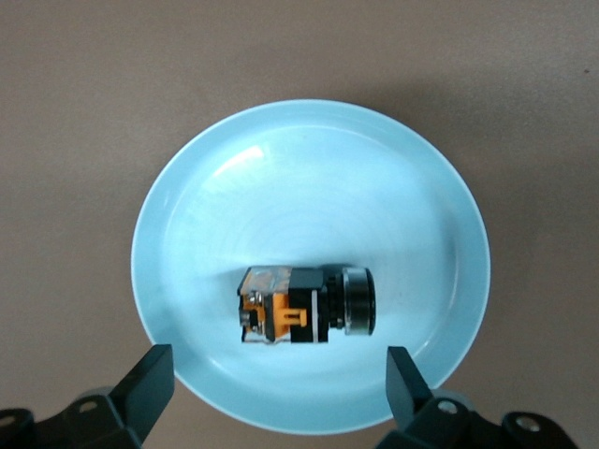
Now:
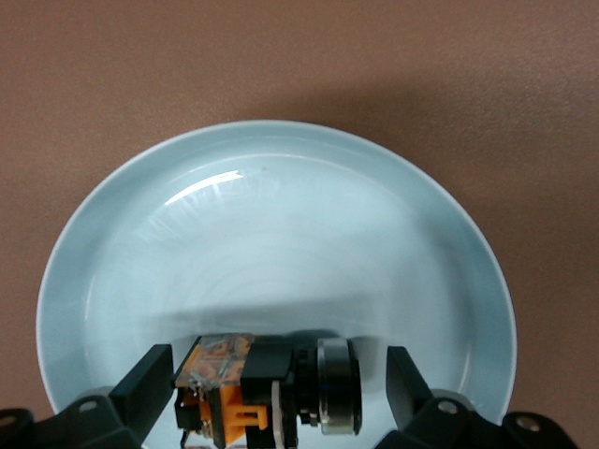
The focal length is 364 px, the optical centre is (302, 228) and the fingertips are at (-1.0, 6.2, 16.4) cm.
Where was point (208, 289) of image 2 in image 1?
[257, 230]
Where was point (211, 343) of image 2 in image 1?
[259, 271]
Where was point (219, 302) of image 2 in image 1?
[265, 240]
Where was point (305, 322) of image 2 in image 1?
[332, 257]
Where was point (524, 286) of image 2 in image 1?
[502, 232]
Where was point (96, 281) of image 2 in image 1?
[172, 222]
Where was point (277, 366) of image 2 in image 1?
[315, 280]
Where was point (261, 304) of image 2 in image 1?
[298, 242]
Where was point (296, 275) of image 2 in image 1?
[326, 220]
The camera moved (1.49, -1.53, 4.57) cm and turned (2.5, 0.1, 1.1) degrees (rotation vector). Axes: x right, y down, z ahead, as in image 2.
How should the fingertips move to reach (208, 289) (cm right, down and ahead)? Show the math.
Match in image 1: (257, 230)
Lens distortion: small
Without the rotation = (257, 230) rotated by (-2.5, -0.1, -1.1) degrees = (256, 247)
Disparity in x = 256 - 208 = 48 px
Pixels from centre = 256 - 302 = -46 px
Depth = (focal length * move right - pixels from centre * move ahead) / disparity = (364 * 1.49 - (-46) * 4.57) / 48 = (542.36 - (-210.22)) / 48 = 752.58 / 48 = 15.7 cm
Right of the camera = (x - centre x) * depth / focal length = (208 - 302) * 15.7 / 364 = -4.1 cm
Down from the camera = (y - centre y) * depth / focal length = (289 - 228) * 15.7 / 364 = 2.6 cm
Offset = (right, down, depth) - fingertips = (-4.1, 2.6, 15.7) - (-1.0, 6.2, 16.4) = (-3.1, -3.6, -0.7) cm
Would the fingertips close on that exact spot? no
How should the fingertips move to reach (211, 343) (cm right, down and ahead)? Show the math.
Match in image 1: (259, 271)
Lens distortion: small
Without the rotation = (259, 271) rotated by (-2.5, -0.1, -1.1) degrees = (259, 288)
Disparity in y = 288 - 343 = -55 px
Pixels from centre = 288 - 228 = 60 px
Depth = (focal length * move down - pixels from centre * move ahead) / disparity = (364 * (-1.53) - 60 * 4.57) / (-55) = (-556.92 - 274.2) / (-55) = -831.12 / (-55) = 15.1 cm
Right of the camera = (x - centre x) * depth / focal length = (211 - 302) * 15.1 / 364 = -3.8 cm
Down from the camera = (y - centre y) * depth / focal length = (343 - 228) * 15.1 / 364 = 4.8 cm
Offset = (right, down, depth) - fingertips = (-3.8, 4.8, 15.1) - (-1.0, 6.2, 16.4) = (-2.8, -1.4, -1.3) cm
Would the fingertips close on that exact spot? maybe
